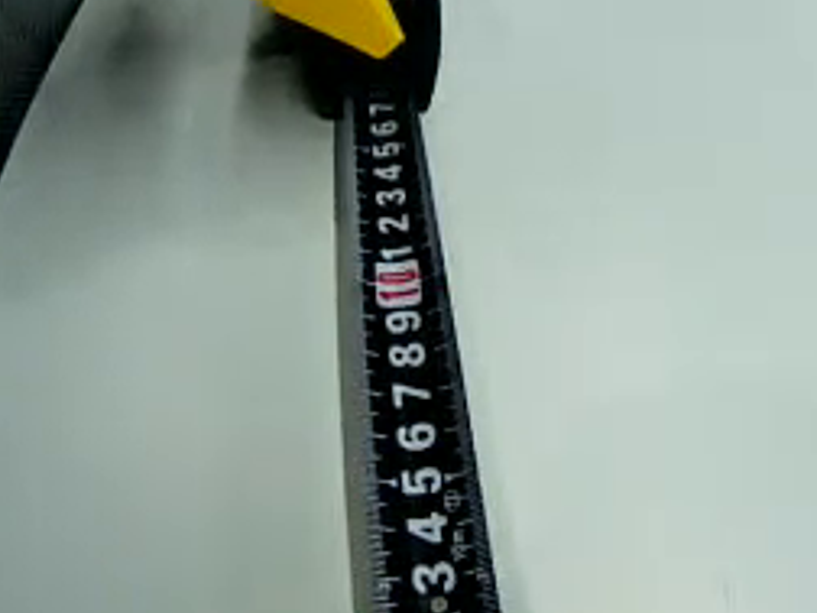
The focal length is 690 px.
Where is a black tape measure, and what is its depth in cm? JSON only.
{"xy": [423, 543], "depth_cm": 12.5}
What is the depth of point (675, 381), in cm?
16.1
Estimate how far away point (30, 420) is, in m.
0.157
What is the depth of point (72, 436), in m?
0.154
